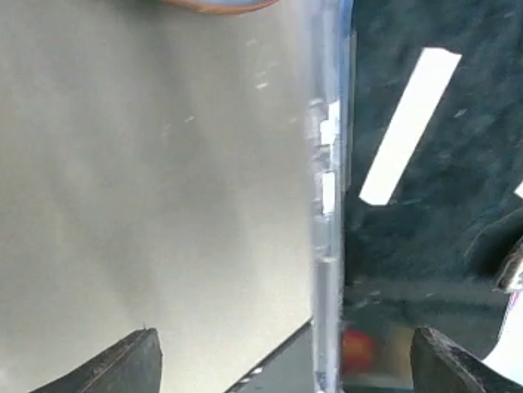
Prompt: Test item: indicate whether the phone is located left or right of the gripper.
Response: right

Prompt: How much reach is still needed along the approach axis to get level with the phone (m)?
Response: 0.039

